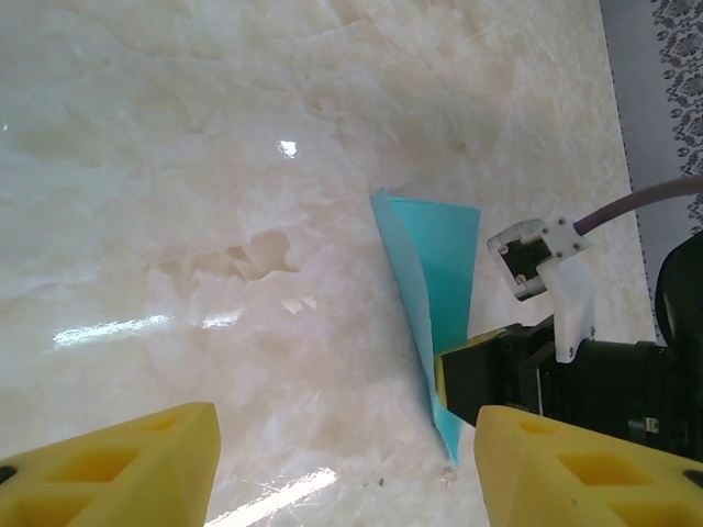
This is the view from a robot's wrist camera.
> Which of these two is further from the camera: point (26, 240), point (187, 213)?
point (187, 213)
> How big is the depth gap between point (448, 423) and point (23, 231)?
approx. 13 centimetres
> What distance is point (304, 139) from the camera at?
approx. 28 centimetres
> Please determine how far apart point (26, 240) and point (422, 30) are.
approx. 33 centimetres
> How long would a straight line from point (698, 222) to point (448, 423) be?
approx. 58 centimetres
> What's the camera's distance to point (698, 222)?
approx. 63 centimetres
